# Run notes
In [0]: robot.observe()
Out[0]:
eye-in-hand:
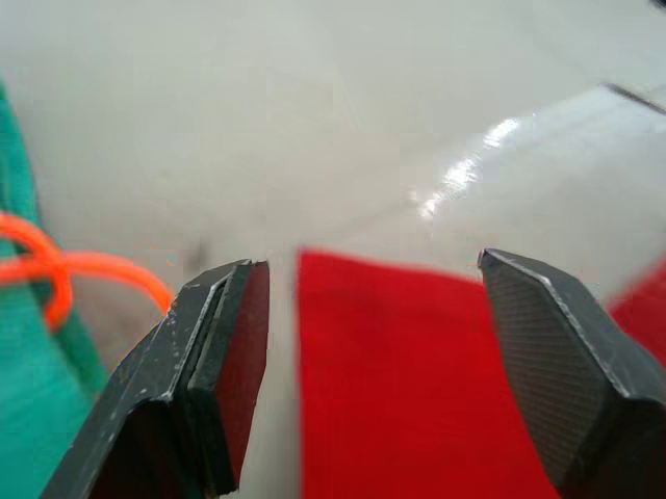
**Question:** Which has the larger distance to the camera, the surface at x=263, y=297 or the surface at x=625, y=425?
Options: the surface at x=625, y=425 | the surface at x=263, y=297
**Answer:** the surface at x=263, y=297

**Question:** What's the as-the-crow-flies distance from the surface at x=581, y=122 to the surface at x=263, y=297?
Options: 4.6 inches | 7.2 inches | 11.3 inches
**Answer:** 11.3 inches

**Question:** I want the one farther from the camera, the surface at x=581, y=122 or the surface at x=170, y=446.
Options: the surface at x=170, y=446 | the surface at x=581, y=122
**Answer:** the surface at x=581, y=122

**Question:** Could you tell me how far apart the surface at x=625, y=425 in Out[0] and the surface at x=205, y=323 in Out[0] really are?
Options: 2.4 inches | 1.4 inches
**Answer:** 2.4 inches

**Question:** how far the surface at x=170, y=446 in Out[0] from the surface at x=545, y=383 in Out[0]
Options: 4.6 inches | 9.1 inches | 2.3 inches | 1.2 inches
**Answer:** 2.3 inches

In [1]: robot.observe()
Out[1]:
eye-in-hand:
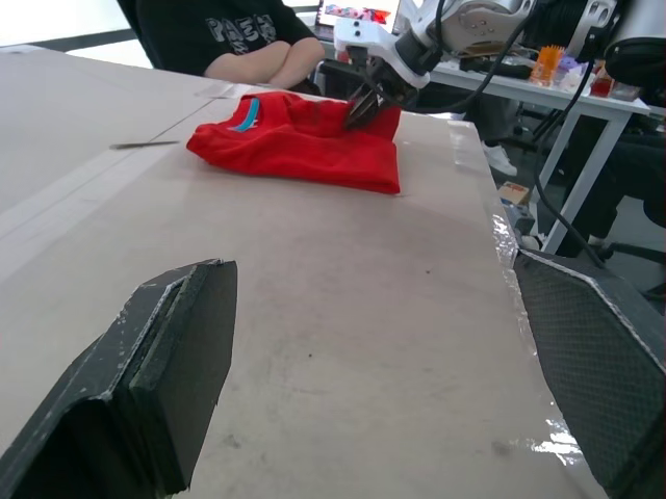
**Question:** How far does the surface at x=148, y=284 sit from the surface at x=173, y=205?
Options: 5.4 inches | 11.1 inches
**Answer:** 11.1 inches

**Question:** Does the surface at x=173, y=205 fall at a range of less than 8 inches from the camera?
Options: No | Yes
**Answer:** No

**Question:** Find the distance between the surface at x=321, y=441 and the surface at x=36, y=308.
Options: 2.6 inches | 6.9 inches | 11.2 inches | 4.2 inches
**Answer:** 6.9 inches

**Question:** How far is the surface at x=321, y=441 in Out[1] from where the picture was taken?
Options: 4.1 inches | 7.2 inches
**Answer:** 7.2 inches

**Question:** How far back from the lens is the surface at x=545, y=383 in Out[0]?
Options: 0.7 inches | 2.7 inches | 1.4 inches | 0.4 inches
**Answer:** 2.7 inches

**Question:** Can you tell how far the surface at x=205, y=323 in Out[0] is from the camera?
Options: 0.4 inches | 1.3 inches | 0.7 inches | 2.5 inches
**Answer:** 2.5 inches

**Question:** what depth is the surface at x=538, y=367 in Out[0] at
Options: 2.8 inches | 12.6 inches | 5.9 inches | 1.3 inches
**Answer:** 2.8 inches

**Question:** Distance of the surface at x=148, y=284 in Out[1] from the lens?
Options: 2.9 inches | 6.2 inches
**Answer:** 2.9 inches

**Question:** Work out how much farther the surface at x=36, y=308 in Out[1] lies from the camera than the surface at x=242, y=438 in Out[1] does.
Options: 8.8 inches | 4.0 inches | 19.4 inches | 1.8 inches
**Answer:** 1.8 inches

